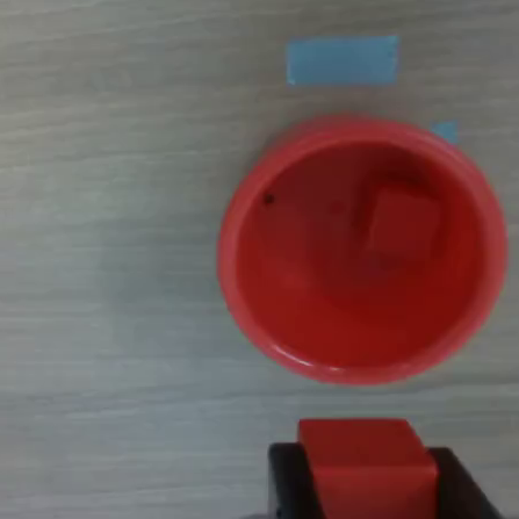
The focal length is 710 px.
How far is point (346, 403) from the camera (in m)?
0.342
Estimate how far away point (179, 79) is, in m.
0.295
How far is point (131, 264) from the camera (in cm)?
32.4
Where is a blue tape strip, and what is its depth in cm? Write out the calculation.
Position in the image: (322, 60)
Edge pixels: (287, 61), (397, 60)
Apparent size = √((397 - 287)² + (61 - 60)²) = 110 px
True size ≈ 4.4 cm
Depth = focal length · true size / apparent size = 710 · 4.4 / 110 = 28.4 cm
